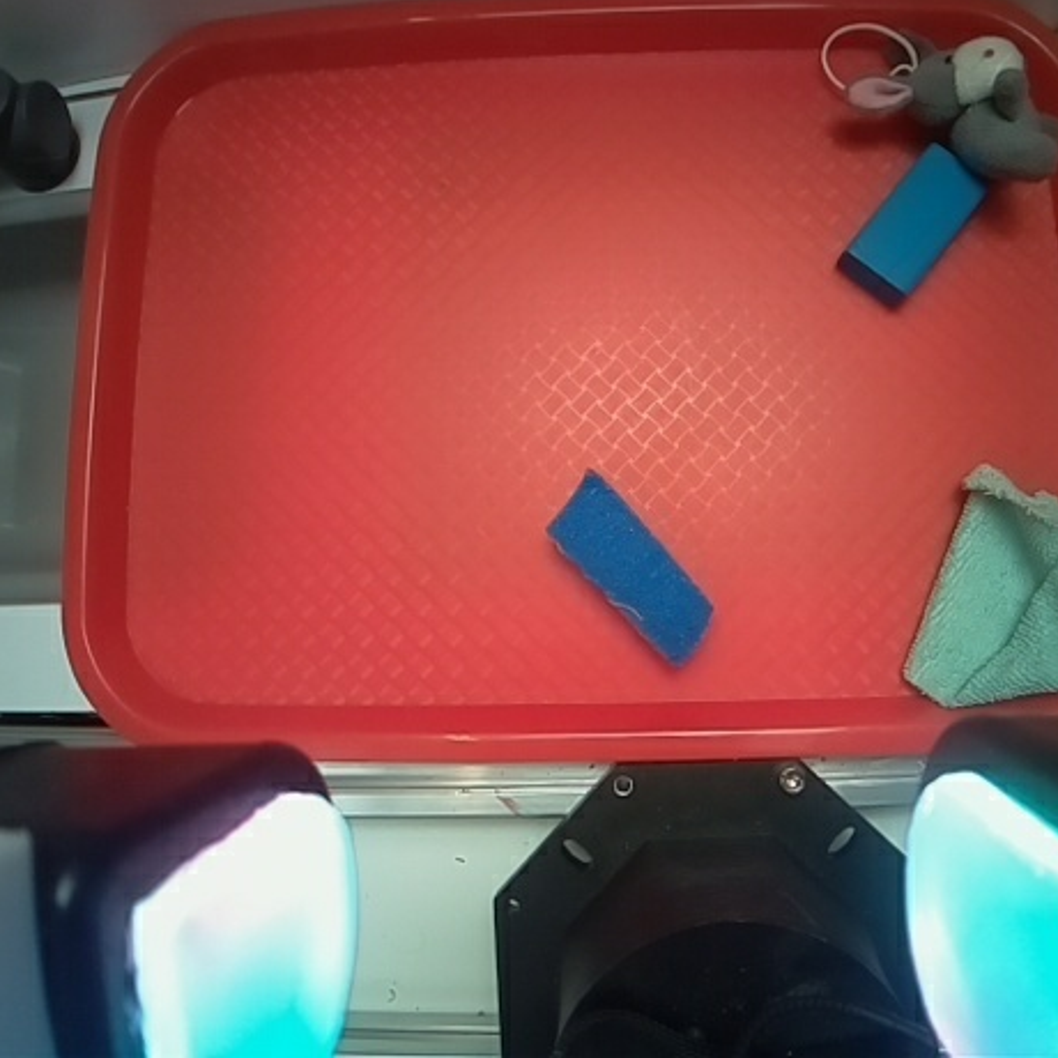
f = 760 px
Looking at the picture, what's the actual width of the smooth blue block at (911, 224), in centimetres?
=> 3.3 centimetres.
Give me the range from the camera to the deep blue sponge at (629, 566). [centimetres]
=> 29.4 centimetres.
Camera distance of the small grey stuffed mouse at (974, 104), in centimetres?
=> 30.1 centimetres.
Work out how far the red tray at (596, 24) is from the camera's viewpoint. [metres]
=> 0.318 metres.
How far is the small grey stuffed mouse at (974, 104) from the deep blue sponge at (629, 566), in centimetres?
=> 23.8 centimetres.
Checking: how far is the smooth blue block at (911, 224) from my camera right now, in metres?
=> 0.310 metres.
